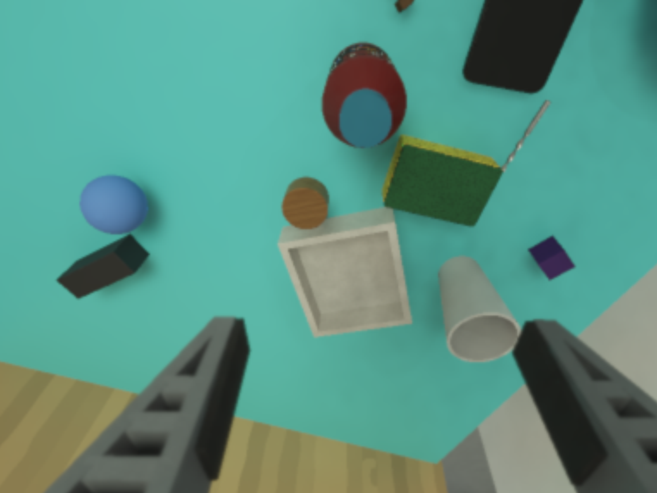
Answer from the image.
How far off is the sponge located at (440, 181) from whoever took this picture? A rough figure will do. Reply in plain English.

Relative to the camera, the sponge located at (440, 181) sits at a depth of 33 centimetres.

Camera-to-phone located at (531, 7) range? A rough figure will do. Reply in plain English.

The z-distance from the camera to the phone located at (531, 7) is 28 centimetres.

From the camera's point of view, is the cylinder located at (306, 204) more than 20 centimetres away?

yes

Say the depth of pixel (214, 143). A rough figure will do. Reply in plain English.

The estimated depth of pixel (214, 143) from the camera is 36 centimetres.

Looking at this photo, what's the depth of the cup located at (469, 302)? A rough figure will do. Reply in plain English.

As far as I can tell, the cup located at (469, 302) is 34 centimetres from the camera.

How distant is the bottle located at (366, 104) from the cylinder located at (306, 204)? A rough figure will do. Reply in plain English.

The cylinder located at (306, 204) and the bottle located at (366, 104) sit about 16 centimetres from each other.

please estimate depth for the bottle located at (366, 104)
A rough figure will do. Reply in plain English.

The distance between the lens and the bottle located at (366, 104) is 21 centimetres.

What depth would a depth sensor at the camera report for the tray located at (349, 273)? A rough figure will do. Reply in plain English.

The range from the camera to the tray located at (349, 273) is 43 centimetres.

